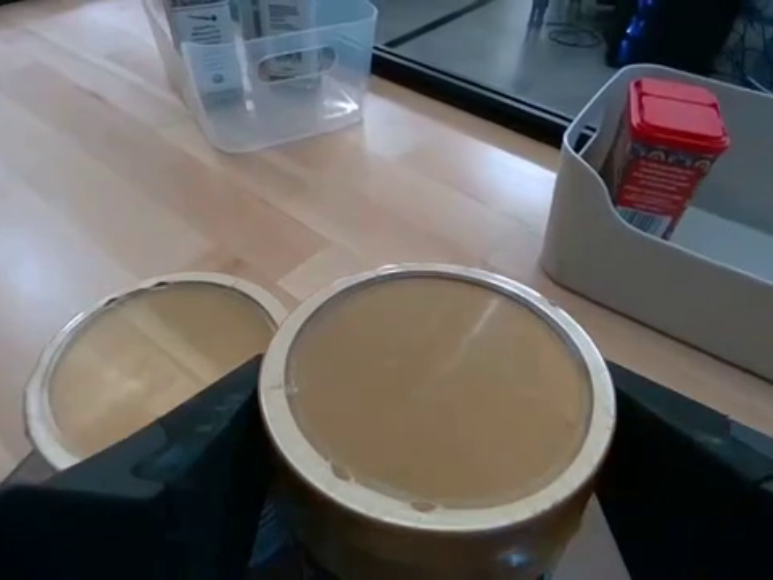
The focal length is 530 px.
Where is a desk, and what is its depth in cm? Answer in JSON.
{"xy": [15, 145], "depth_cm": 37.5}
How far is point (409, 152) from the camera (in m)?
0.379
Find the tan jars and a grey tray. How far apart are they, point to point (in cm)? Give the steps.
Tan jars: at (432, 401), depth: about 8.4 cm
Grey tray: at (772, 306), depth: about 23.1 cm
Difference across the image: about 16.6 cm
Depth difference = 23.1 - 8.4 = 14.7 cm
Straight-line distance = sqrt(difference across the image^2 + depth difference^2) = sqrt(16.6^2 + 14.7^2) = 22.2 cm
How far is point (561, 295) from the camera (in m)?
0.291
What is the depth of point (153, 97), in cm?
42.4
